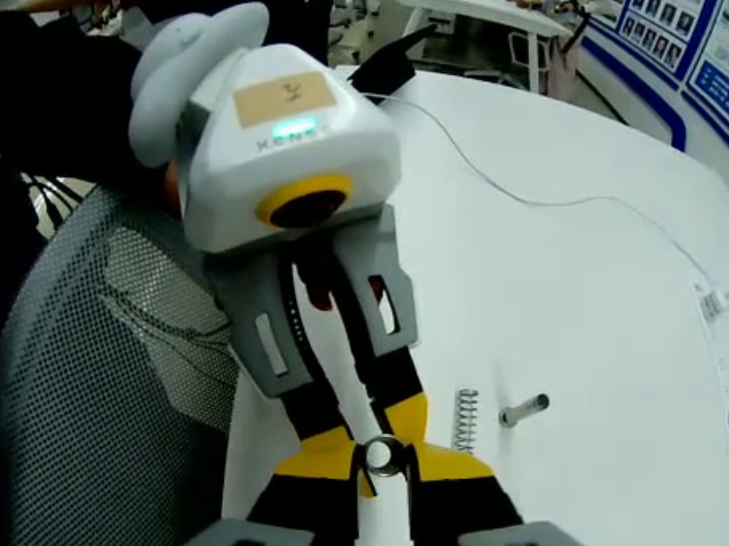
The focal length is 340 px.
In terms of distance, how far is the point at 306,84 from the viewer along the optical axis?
8.0 centimetres

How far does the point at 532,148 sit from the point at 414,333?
18.01 inches

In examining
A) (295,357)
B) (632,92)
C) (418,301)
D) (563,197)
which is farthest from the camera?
(632,92)

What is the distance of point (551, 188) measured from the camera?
406 millimetres

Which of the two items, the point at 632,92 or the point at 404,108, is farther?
the point at 632,92

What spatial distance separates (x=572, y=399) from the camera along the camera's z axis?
0.25 m

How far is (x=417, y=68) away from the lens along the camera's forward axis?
2.24 m

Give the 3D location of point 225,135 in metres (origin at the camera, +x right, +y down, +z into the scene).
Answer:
(-0.034, -0.034, 0.073)

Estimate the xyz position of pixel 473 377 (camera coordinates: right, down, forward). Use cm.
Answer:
(9.0, 8.6, 26.1)

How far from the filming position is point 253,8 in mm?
80

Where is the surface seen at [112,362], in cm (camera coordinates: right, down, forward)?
(-17.1, 5.8, 17.6)

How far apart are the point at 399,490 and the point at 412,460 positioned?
5.77 inches

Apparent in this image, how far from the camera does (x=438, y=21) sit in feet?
10.88

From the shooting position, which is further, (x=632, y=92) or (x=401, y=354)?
(x=632, y=92)

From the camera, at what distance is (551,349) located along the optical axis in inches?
10.79

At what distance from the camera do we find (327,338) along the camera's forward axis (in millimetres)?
277

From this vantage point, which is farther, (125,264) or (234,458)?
(234,458)

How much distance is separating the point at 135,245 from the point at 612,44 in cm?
401.9

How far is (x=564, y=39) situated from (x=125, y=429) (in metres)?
2.68

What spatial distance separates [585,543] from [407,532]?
0.530 ft

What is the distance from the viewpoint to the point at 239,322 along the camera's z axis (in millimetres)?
127

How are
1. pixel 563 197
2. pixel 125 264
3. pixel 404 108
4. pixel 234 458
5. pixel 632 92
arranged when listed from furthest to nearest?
pixel 632 92, pixel 404 108, pixel 563 197, pixel 234 458, pixel 125 264

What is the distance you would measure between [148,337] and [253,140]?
0.20 meters
